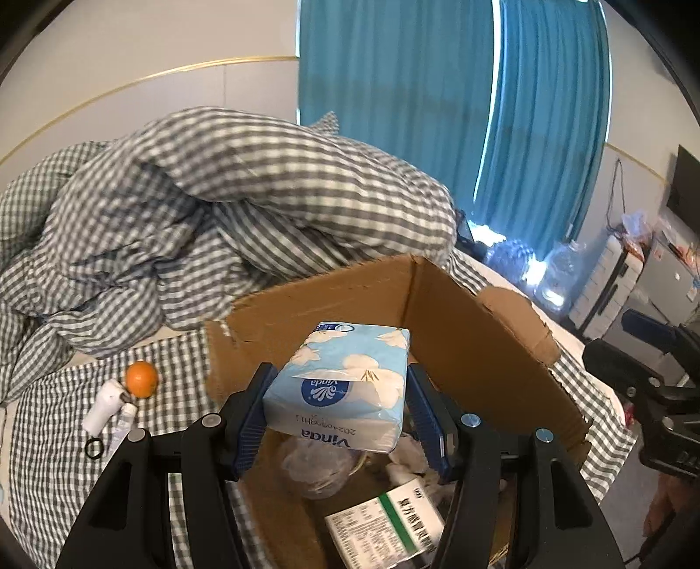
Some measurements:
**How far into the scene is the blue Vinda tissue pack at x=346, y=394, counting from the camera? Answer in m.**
0.090 m

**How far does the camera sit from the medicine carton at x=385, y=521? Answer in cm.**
14.5 cm

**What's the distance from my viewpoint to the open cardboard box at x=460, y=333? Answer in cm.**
28.0 cm

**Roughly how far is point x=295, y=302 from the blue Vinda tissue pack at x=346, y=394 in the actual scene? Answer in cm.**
19.8 cm

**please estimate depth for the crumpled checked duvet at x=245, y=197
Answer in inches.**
11.5 in

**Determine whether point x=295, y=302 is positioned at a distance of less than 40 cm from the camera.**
Yes

